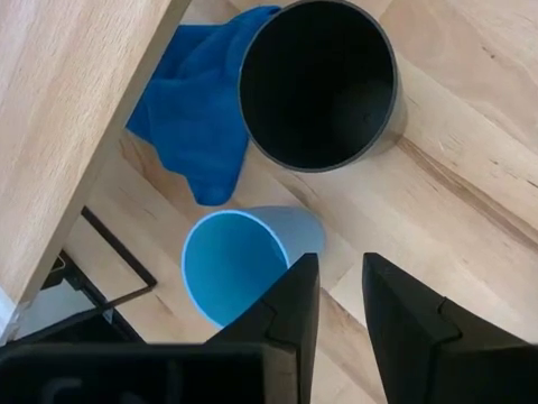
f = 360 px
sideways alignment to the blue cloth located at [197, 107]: Left by 108 millimetres.
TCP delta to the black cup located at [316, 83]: Left by 8 millimetres, up by 46 millimetres and forward by 151 millimetres.
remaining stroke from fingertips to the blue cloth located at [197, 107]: 221 millimetres.
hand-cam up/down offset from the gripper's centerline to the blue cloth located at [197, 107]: Up by 24 millimetres.
